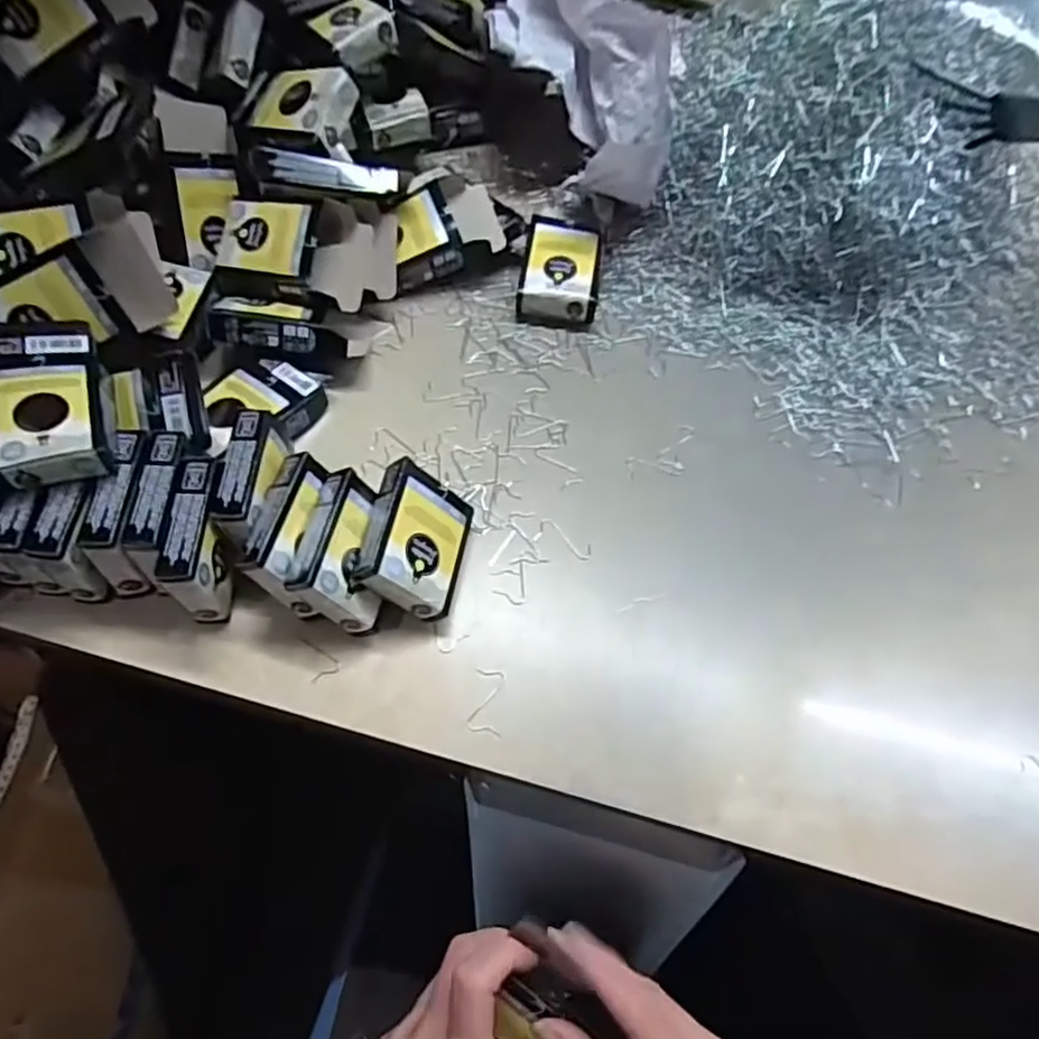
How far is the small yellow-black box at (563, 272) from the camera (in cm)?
49.9
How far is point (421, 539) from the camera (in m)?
0.380
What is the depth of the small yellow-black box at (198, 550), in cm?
38.7
